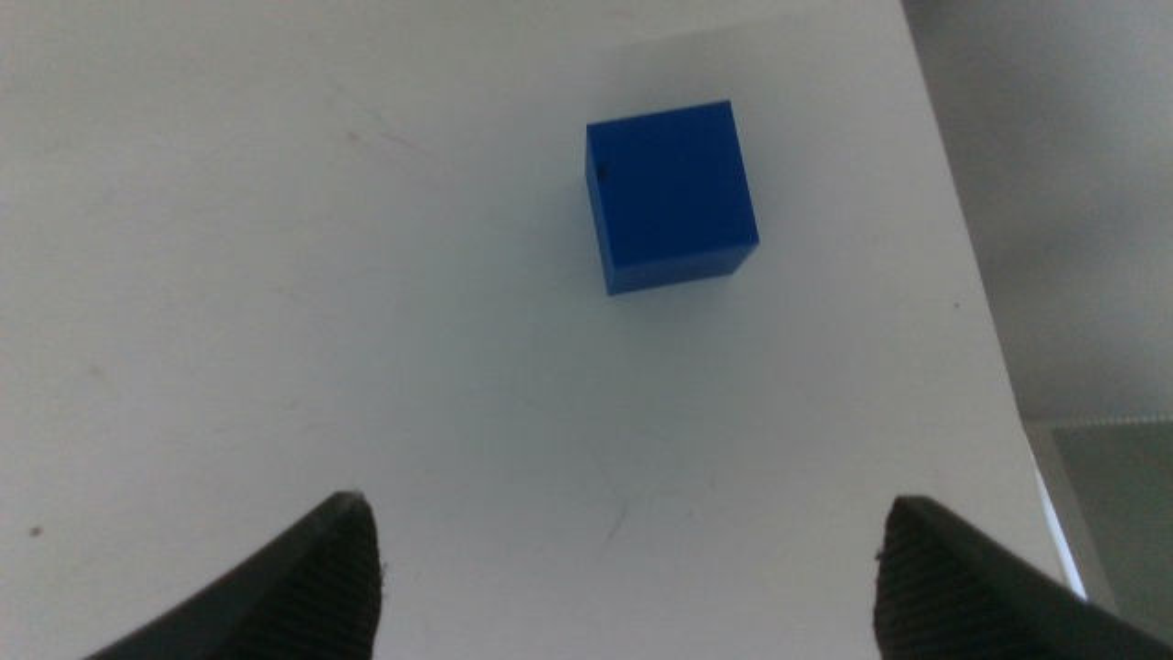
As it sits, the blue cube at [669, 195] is 51 mm tall.
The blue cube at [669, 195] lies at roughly 268 mm from the camera.
